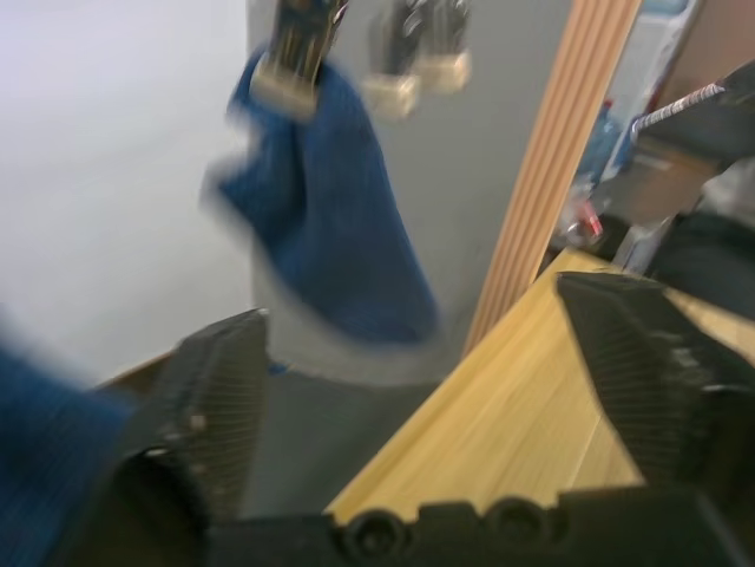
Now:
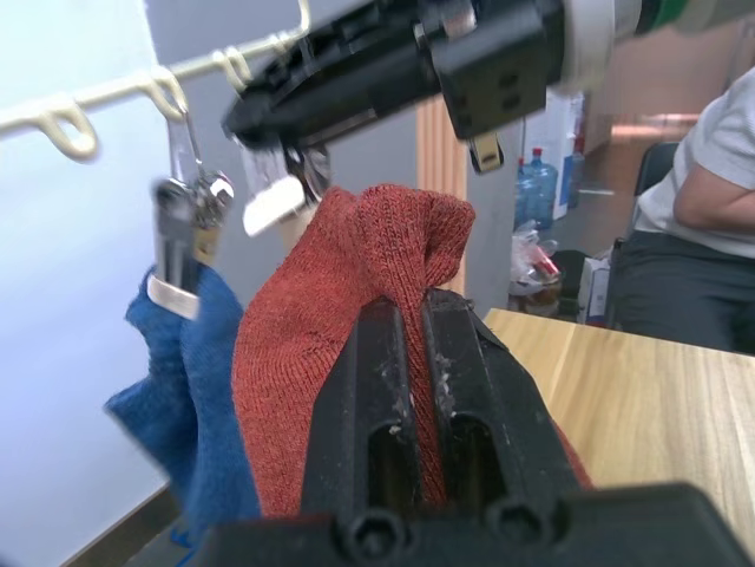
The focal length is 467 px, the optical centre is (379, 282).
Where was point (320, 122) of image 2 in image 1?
moved
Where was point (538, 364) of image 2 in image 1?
hidden
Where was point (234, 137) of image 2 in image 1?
out of view
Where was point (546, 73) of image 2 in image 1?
moved
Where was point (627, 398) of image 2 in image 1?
hidden
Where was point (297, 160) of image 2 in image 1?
moved
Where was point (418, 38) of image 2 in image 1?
out of view
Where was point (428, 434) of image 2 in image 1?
on the gripper
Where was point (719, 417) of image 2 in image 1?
out of view
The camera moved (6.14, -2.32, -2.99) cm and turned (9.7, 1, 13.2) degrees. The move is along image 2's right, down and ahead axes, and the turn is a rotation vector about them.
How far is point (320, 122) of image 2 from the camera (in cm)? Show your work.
In image 1: it moved, so can't triangulate
Estimated depth ~ 13.8 cm
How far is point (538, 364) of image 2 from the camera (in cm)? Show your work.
In image 1: hidden, so can't triangulate
Estimated depth ~ 44.9 cm
